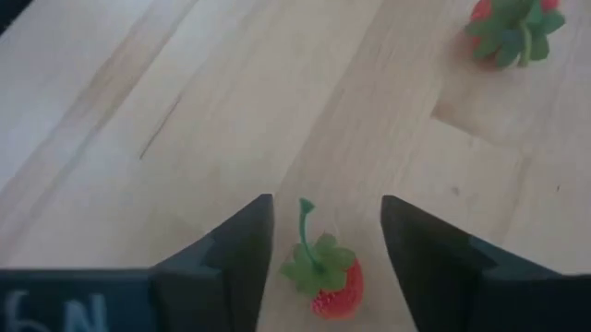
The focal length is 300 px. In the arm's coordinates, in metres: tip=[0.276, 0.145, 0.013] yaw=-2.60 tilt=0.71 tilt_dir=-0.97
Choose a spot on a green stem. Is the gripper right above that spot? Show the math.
Green stem: at (303, 225)
Going straight down, the gripper lands at: (320, 223)
Gap right in the image ≈ -0.006 m
Gap up in the image ≈ -0.001 m
Image right, in the arm's axes = (cos(yaw), sin(yaw)) = (cos(-2.60), sin(-2.60)) = (-0.857, -0.516)
Image up, in the arm's axes = (-sin(yaw), cos(yaw)) = (0.516, -0.857)
Move = gap right * image right + gap up * image up = -0.006 * (-0.857, -0.516) + (-0.001) * (0.516, -0.857) = (0.005, 0.004) m
Goal = tip + move = (0.276, 0.145) + (0.005, 0.004) = (0.281, 0.149) m
Distance to move = sqrt(0.005^2 + 0.004^2) = 0.006 m
Lined up (within 0.02 m)? 0.006 < 0.02, so yes
